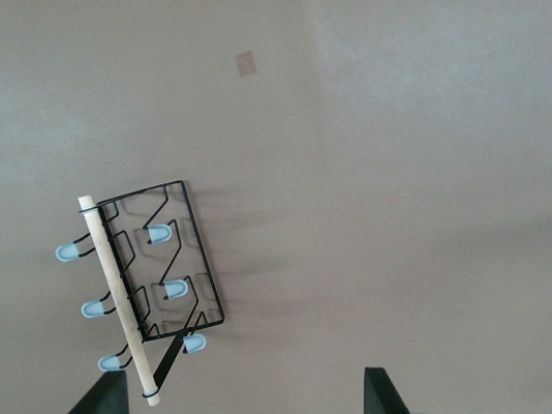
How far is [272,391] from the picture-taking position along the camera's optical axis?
2.091 ft

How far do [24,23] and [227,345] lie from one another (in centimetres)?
54.8

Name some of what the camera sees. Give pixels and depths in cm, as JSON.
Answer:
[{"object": "cup holder", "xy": [151, 273], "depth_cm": 60.9}]

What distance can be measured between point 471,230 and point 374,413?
53.3 cm

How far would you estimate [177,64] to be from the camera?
0.563 m

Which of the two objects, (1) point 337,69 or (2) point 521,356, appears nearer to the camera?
(1) point 337,69

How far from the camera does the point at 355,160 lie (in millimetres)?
581

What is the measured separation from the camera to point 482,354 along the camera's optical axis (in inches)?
24.62

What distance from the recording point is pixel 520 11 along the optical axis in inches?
21.68

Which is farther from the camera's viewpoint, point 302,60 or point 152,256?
point 152,256

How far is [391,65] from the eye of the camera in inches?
22.12

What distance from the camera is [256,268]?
0.607 meters

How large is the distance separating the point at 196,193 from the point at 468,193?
39.8 centimetres

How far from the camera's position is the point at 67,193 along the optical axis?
59.1 centimetres

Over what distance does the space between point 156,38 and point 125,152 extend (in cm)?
16.3

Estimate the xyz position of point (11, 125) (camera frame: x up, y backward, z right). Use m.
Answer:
(0.117, -0.576, -0.381)

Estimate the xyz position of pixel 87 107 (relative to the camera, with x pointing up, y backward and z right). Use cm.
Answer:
(14.2, -57.2, -26.9)
